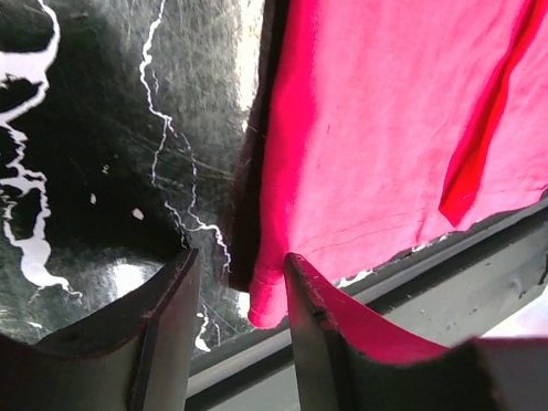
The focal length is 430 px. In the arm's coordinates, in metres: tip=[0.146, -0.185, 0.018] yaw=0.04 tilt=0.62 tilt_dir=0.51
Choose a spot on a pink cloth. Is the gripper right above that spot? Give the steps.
Pink cloth: at (438, 82)
Spot straight below the gripper: (224, 242)
Offset right in the picture ≈ 0.092 m
Offset up in the picture ≈ 0.046 m
Picture right, in the arm's axes = (cos(yaw), sin(yaw)) = (cos(0.04), sin(0.04)) = (0.999, 0.040)
Picture up, in the arm's axes = (-sin(yaw), cos(yaw)) = (-0.040, 0.999)
Move = offset right · picture right + offset up · picture up = 0.092 · (0.999, 0.040) + 0.046 · (-0.040, 0.999) = (0.090, 0.050) m
Target = tip + move = (0.146, -0.185) + (0.090, 0.050) = (0.236, -0.135) m
Length of the move = √(0.090² + 0.050²) = 0.103 m
Lined up (within 0.02 m)? 0.103 ≥ 0.02, so no
